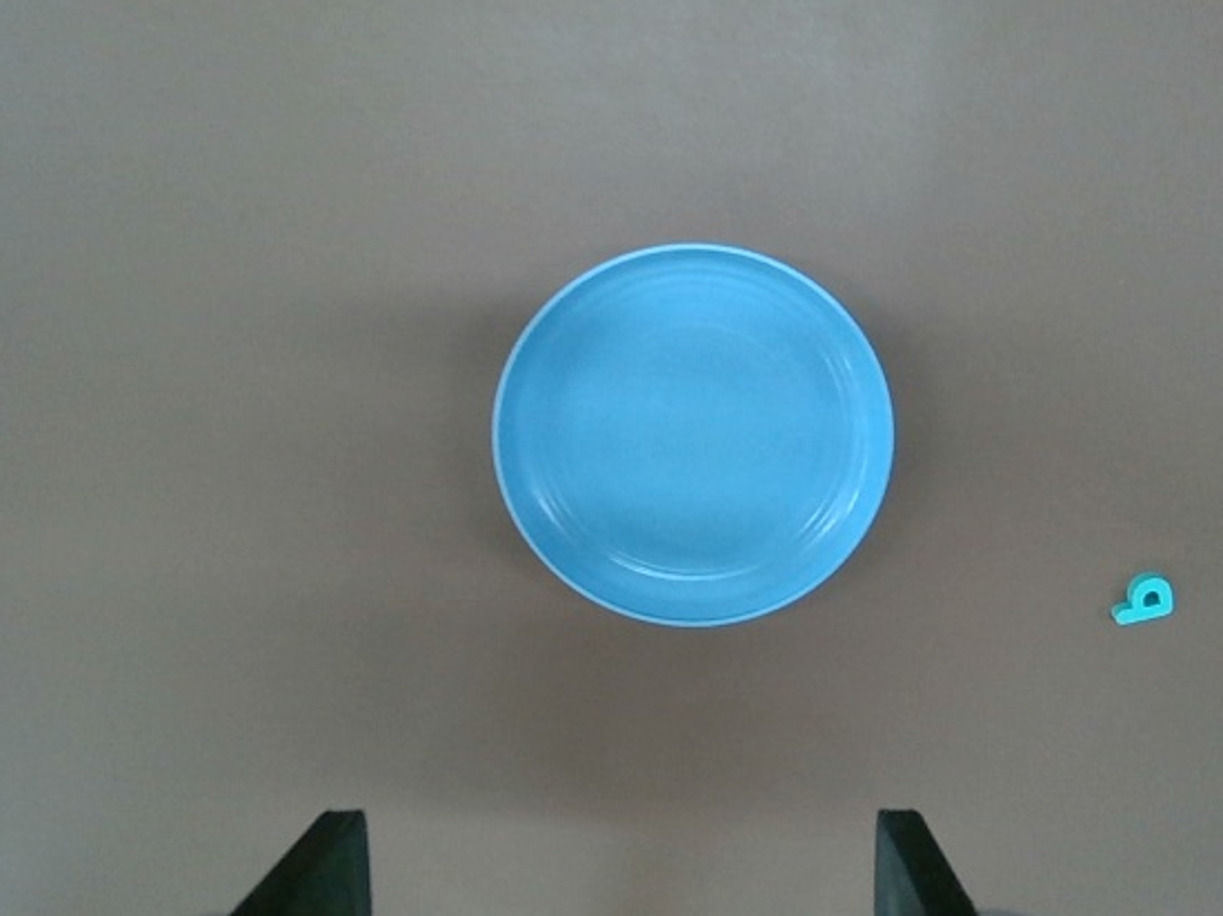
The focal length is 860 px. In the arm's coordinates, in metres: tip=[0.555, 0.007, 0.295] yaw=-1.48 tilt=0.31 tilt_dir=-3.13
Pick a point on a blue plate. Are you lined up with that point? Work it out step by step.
Blue plate: at (694, 416)
Where the gripper would land: (669, 402)
Gap right in the picture ~ 0.012 m
Gap up in the picture ~ -0.007 m
Picture right, in the arm's axes = (cos(yaw), sin(yaw)) = (cos(-1.48), sin(-1.48)) = (0.091, -0.996)
Picture up, in the arm's axes = (-sin(yaw), cos(yaw)) = (0.996, 0.091)
Move = gap right * picture right + gap up * picture up = 0.012 * (0.091, -0.996) + (-0.007) * (0.996, 0.091) = (-0.006, -0.013) m
Target = tip + move = (0.555, 0.007) + (-0.006, -0.013) = (0.549, -0.006) m
Length of the move = sqrt((-0.006)**2 + (-0.013)**2) = 0.014 m
Lined up (within 0.02 m)? 0.014 < 0.02, so yes
